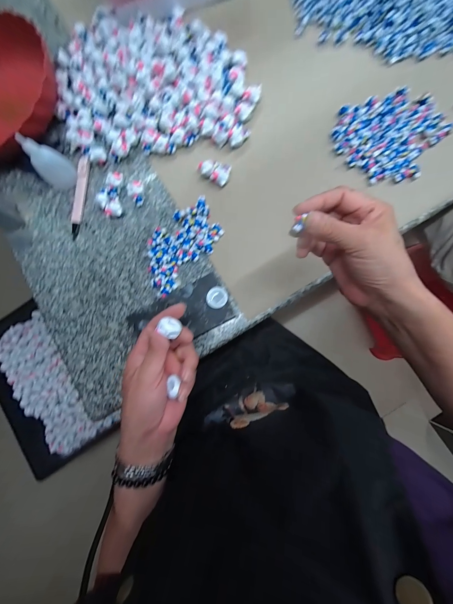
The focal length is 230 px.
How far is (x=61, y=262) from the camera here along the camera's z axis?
38.6cm

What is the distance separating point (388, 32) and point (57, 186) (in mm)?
593

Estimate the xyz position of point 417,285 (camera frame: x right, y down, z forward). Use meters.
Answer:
(0.168, -0.014, 0.205)

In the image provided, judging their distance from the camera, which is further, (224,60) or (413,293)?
(224,60)

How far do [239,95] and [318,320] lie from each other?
87.2 centimetres

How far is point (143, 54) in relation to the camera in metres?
0.40

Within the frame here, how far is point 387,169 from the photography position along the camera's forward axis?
353mm

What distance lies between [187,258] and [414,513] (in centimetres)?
34.6

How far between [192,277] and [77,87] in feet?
1.30

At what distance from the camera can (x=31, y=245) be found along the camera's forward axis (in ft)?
1.29

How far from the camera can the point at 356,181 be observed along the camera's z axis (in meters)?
0.36

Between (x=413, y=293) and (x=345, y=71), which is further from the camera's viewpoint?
(x=345, y=71)

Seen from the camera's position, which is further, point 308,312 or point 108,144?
point 308,312

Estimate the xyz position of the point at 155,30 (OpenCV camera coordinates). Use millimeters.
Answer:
(-126, -478, 410)

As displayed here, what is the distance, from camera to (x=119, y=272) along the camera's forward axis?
1.238 ft

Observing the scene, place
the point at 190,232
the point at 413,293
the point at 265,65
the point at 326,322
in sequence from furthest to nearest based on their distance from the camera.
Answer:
the point at 326,322
the point at 265,65
the point at 190,232
the point at 413,293

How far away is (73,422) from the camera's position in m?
0.68

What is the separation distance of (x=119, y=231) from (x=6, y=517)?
1.48 m

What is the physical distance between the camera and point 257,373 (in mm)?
407

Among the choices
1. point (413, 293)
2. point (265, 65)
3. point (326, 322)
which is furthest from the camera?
point (326, 322)

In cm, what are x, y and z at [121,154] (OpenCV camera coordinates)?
(-17.6, -24.9, 39.2)

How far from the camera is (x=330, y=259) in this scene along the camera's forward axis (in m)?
0.26

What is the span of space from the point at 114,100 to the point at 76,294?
1.087 ft
